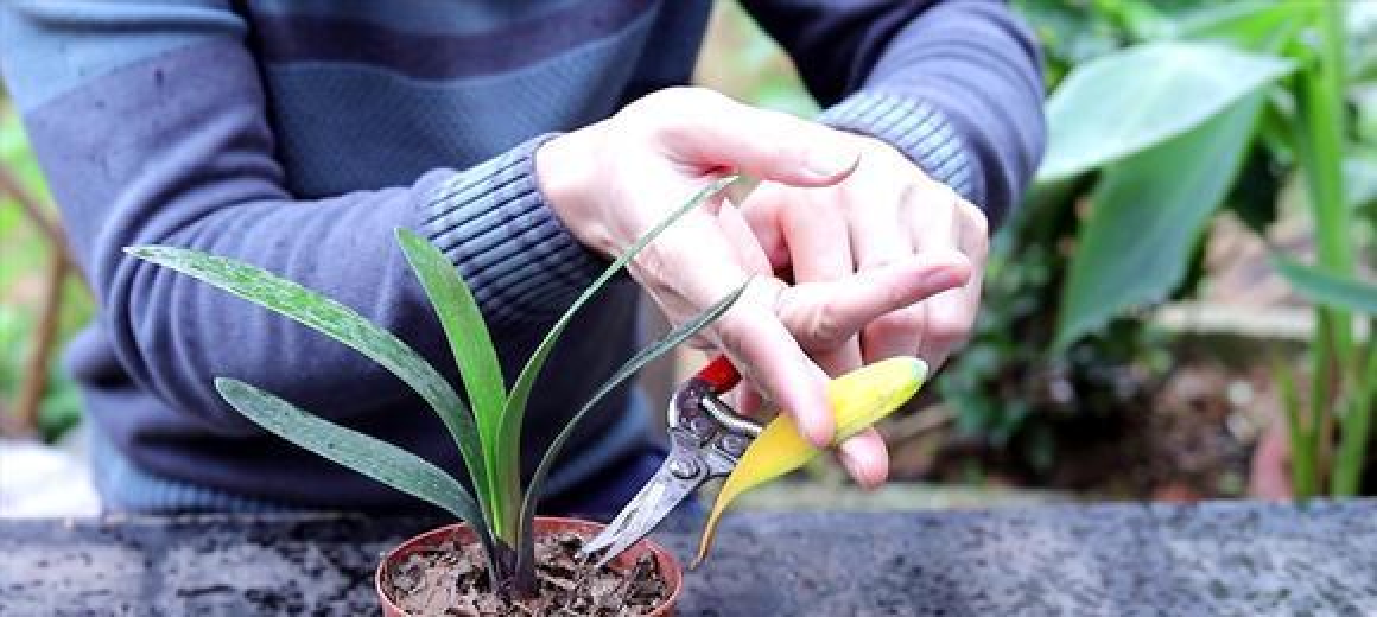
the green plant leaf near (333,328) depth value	1022 mm
